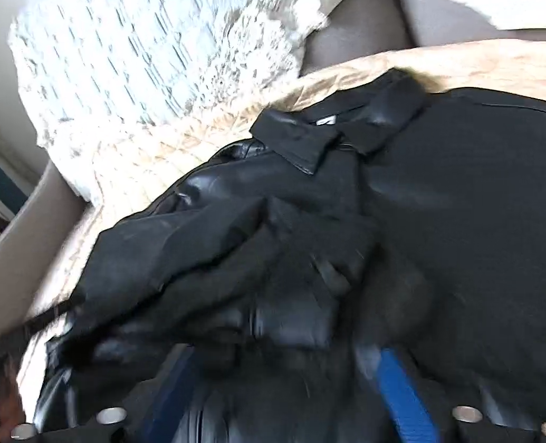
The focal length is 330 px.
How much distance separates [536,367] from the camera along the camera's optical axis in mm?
105

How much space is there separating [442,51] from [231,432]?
15.78 inches

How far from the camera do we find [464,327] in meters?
0.147

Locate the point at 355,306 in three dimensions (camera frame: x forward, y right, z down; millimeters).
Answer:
(184, 49, 50)

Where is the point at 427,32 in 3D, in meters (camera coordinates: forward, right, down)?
(0.326, 0.187, -0.246)

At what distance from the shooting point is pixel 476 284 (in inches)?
6.30

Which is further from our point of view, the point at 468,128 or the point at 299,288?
the point at 468,128

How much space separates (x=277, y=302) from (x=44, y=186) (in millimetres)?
674

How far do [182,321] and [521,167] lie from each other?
0.277 meters

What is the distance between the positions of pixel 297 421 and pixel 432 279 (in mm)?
114

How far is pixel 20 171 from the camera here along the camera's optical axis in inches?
45.12

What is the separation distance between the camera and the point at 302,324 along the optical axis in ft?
0.624

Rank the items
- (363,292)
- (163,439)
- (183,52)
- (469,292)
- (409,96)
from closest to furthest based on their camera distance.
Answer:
(163,439)
(469,292)
(363,292)
(409,96)
(183,52)

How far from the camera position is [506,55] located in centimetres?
25.5

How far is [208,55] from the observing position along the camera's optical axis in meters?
0.371

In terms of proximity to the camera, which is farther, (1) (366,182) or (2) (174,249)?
(2) (174,249)

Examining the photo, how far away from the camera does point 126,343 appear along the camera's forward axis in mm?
247

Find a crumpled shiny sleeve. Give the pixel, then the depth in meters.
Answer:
(204, 251), 0.262 meters
